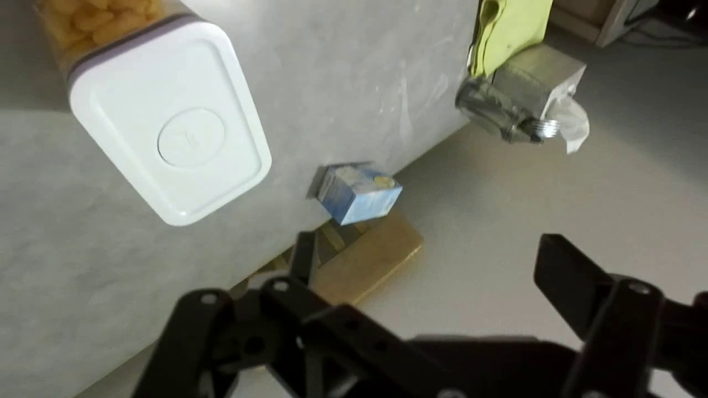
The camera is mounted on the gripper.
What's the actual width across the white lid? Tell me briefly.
0.102m wide.
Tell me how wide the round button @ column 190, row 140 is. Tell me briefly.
roughly 0.048m
